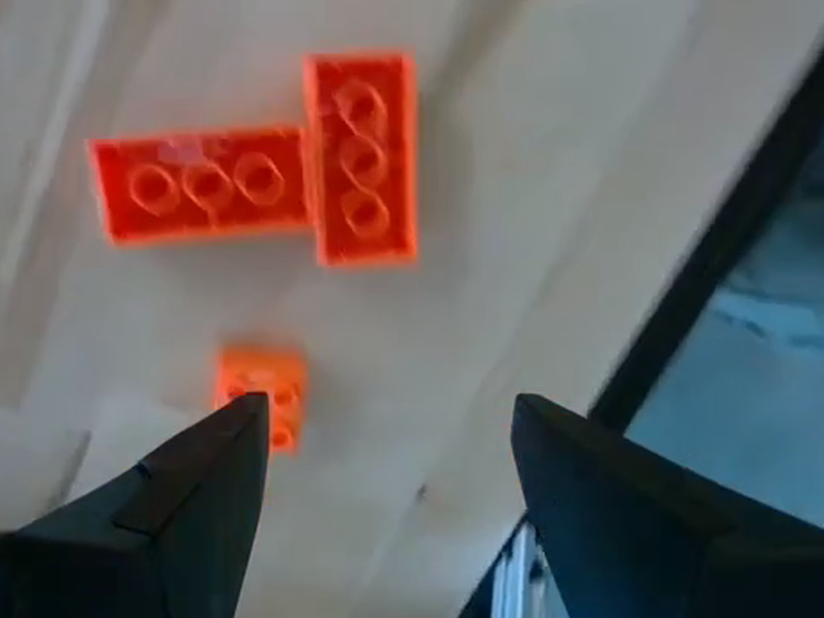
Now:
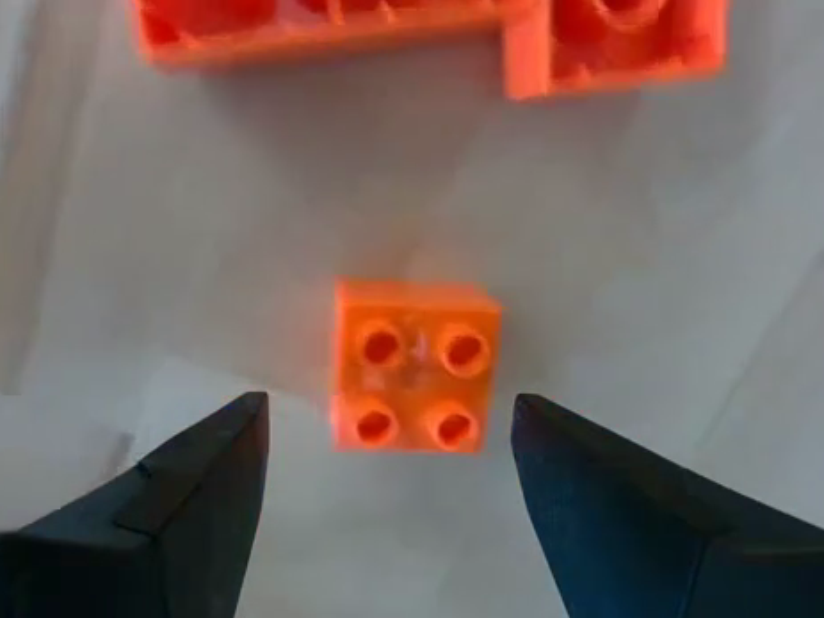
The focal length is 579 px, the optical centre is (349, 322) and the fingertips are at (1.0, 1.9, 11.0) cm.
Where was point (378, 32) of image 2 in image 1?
[240, 233]
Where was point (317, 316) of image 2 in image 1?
[206, 369]
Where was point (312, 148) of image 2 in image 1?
[207, 278]
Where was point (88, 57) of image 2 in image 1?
[75, 225]
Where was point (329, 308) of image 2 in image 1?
[213, 365]
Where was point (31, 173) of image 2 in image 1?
[37, 284]
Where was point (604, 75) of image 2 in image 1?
[355, 260]
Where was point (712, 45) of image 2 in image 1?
[411, 249]
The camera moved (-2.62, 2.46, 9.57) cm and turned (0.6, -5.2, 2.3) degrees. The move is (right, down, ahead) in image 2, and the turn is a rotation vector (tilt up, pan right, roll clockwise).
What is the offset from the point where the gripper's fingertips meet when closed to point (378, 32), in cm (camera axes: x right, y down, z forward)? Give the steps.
Match in image 1: (240, 233)
Lens distortion: small
Without the rotation = (240, 233) rotated by (-0.6, 5.2, -2.3) degrees = (290, 244)
Disparity in y = 244 - 32 = 212 px
Pixels from centre = 244 - 322 = -78 px
Depth = (focal length * move down - pixels from centre * move ahead) / disparity = (579 * 2.46 - (-78) * 9.57) / 212 = (1424.34 - (-746.46)) / 212 = 2170.8 / 212 = 10.2 cm
Right of the camera = (x - centre x) * depth / focal length = (378 - 349) * 10.2 / 579 = 0.5 cm
Down from the camera = (y - centre y) * depth / focal length = (32 - 322) * 10.2 / 579 = -5.1 cm
Offset = (right, down, depth) - fingertips = (0.5, -5.1, 10.2) - (1.0, 1.9, 11.0) = (-0.5, -7.0, -0.8) cm
Between the fingers? no
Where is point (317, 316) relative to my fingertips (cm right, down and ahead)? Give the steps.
Match in image 1: (206, 369)
Lens distortion: small
Without the rotation = (206, 369) rotated by (-0.6, 5.2, -2.3) degrees = (263, 379)
Disparity in y = 379 - 316 = 63 px
Pixels from centre = 379 - 322 = 57 px
Depth = (focal length * move down - pixels from centre * move ahead) / disparity = (579 * 2.46 - 57 * 9.57) / 63 = (1424.34 - 545.49) / 63 = 878.85 / 63 = 14.0 cm
Right of the camera = (x - centre x) * depth / focal length = (317 - 349) * 14.0 / 579 = -0.8 cm
Down from the camera = (y - centre y) * depth / focal length = (316 - 322) * 14.0 / 579 = -0.1 cm
Offset = (right, down, depth) - fingertips = (-0.8, -0.1, 14.0) - (1.0, 1.9, 11.0) = (-1.8, -2.0, 3.0) cm
Between the fingers? no
